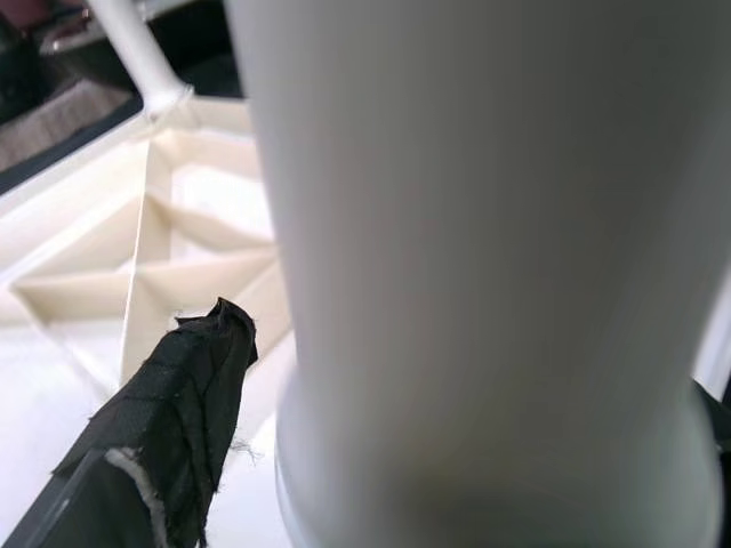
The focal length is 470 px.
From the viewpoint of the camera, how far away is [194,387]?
72 mm

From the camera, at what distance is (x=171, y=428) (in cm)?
6.4

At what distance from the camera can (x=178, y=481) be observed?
6.5 centimetres

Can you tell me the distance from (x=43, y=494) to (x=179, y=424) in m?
0.017

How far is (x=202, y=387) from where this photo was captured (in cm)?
7.4

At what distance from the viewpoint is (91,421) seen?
0.211 feet

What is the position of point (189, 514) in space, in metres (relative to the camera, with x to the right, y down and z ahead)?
(-0.027, 0.036, 0.068)

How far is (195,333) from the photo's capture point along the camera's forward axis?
81mm

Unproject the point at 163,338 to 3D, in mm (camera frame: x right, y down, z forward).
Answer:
(-36, 11, 80)

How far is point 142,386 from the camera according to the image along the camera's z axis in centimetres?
6.7

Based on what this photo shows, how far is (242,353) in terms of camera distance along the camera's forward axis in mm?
93

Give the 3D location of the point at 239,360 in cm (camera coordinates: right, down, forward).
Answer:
(-2.6, 1.7, 9.2)

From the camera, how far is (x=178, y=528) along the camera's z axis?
6.6 centimetres
